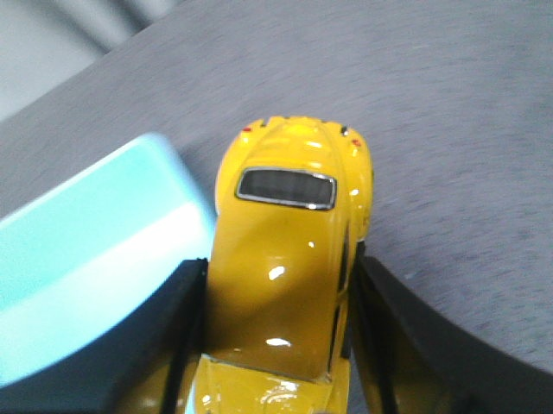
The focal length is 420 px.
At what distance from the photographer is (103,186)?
0.28 meters

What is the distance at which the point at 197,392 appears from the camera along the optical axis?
0.11 metres

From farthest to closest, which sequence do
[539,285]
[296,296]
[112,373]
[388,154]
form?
[388,154], [539,285], [296,296], [112,373]

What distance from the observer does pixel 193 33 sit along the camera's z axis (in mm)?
431

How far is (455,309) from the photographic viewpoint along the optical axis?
30.2 cm

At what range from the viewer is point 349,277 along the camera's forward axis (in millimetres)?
117

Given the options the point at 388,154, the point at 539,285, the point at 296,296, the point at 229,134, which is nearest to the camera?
the point at 296,296

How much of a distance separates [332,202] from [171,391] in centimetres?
5.8

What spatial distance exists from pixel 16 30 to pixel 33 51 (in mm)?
27

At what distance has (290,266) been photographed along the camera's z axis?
0.350ft

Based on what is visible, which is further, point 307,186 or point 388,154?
point 388,154

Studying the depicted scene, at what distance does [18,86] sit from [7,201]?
0.11 meters

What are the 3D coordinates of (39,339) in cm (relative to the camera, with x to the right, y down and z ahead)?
(-19.5, 12.4, 34.9)

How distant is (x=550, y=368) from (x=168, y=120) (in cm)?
35.8

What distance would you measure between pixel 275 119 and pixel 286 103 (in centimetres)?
25.5

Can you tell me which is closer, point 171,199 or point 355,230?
point 355,230

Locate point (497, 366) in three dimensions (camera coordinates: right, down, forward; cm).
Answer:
(3.4, 2.8, 6.7)

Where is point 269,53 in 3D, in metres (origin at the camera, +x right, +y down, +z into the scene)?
(-0.008, -0.128, 0.405)

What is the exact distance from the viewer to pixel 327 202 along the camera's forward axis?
0.11 metres

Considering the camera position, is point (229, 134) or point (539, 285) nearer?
point (539, 285)

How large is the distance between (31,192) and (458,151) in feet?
1.25

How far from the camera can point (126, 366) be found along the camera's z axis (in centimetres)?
6.8

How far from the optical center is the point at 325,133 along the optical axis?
0.13 meters
